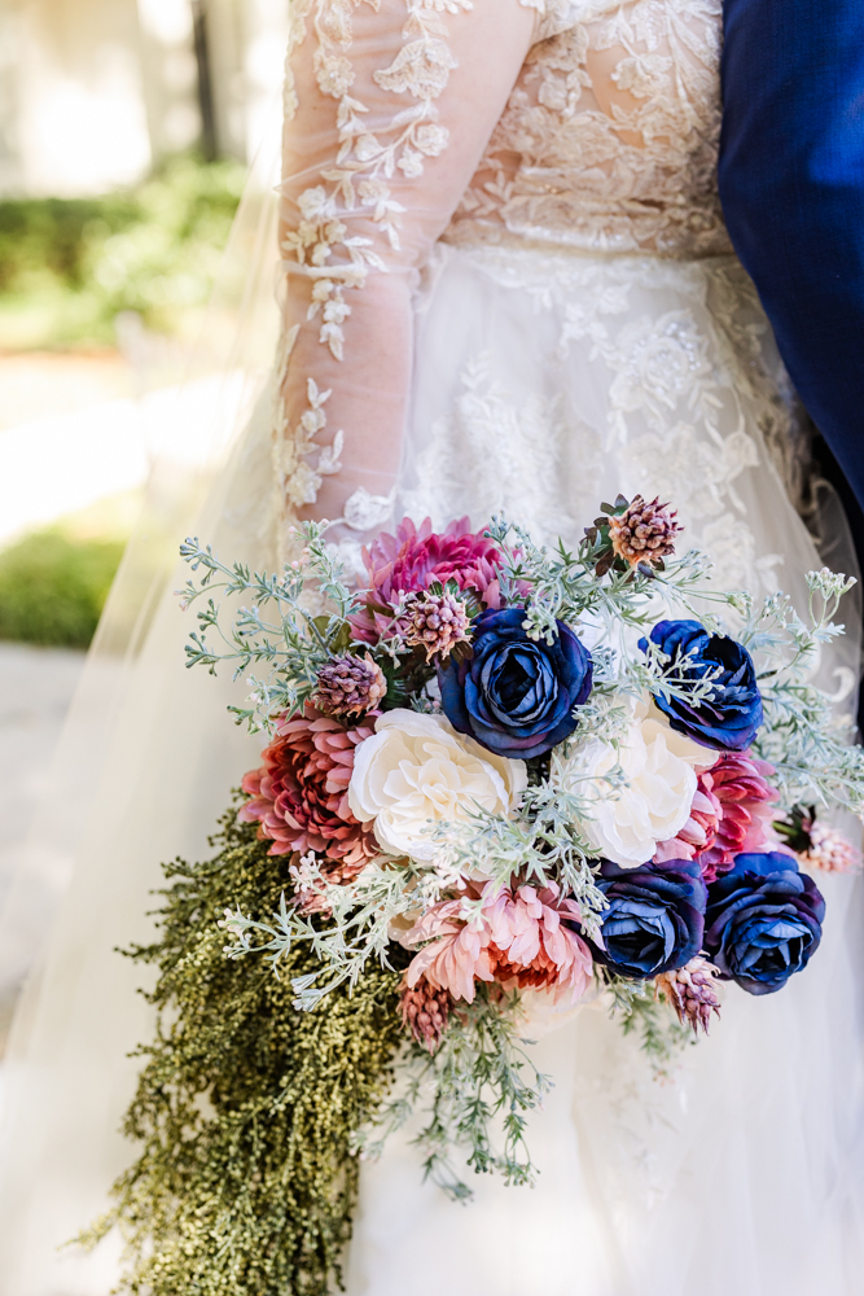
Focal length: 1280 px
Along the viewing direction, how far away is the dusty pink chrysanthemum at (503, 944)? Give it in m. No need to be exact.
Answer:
about 0.65 metres
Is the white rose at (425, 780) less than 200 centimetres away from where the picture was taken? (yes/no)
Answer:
yes
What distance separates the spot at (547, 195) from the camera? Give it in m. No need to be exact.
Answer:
about 0.84 metres
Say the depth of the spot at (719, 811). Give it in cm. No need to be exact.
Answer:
about 71 centimetres
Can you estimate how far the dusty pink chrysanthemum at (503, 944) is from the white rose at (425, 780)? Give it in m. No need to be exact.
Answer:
about 0.09 metres
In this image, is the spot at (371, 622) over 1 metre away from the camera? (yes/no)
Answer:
no
